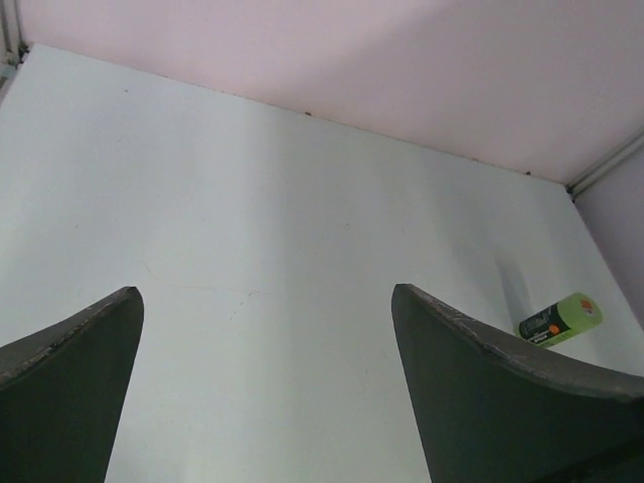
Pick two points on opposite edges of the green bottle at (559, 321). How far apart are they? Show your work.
Real span ≈ 5.3 cm
Opposite edges: (550, 304), (568, 339)
Span in the image = sqrt((568 - 550)^2 + (339 - 304)^2) = 39 px
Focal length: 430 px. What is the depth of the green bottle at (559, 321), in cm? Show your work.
Depth = focal length * real span / span in the image = 430 * 5.3 / 39 = 58.4 cm
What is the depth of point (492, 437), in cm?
8.3
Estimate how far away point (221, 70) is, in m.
0.752
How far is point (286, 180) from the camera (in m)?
0.695
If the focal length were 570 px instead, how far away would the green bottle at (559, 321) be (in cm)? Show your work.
Depth = focal length * real span / span in the image = 570 * 5.3 / 39 = 77.5 cm
